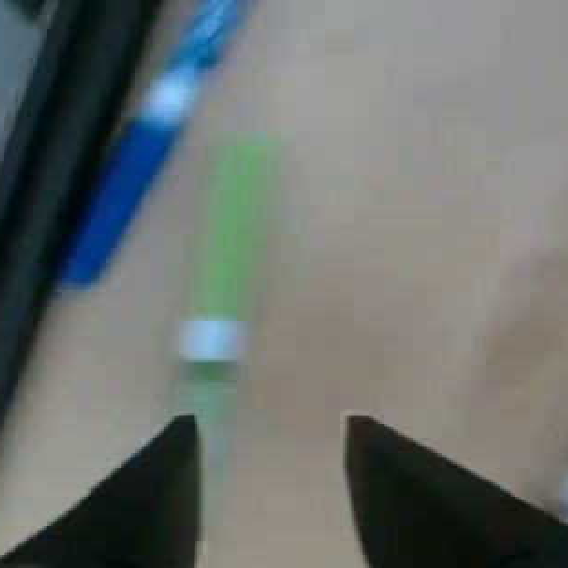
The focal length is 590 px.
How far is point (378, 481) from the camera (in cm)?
8.8
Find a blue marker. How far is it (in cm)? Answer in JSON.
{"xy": [145, 156], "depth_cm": 14.6}
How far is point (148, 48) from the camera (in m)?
0.144
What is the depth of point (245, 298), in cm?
14.9
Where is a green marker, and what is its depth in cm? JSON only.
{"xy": [218, 274], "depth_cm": 14.9}
